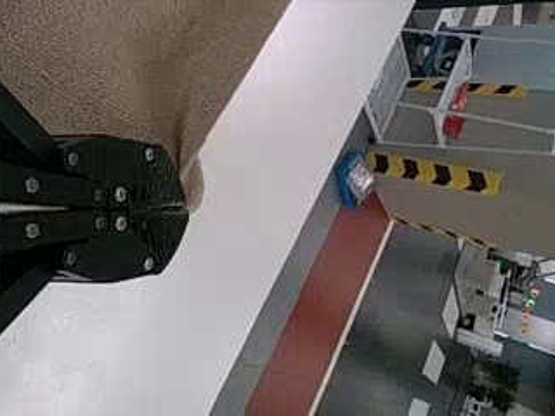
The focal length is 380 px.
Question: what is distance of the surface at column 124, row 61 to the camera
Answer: It's about 0.25 m away.

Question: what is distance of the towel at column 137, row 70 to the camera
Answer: It's about 0.25 m away.

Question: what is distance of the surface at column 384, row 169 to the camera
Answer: It's about 2.28 m away.

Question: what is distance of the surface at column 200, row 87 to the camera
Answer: It's about 0.27 m away.

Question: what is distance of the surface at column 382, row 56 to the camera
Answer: It's about 0.51 m away.

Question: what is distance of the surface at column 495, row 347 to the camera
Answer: It's about 7.47 m away.

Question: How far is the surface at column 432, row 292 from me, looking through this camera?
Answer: Approximately 4.92 m.

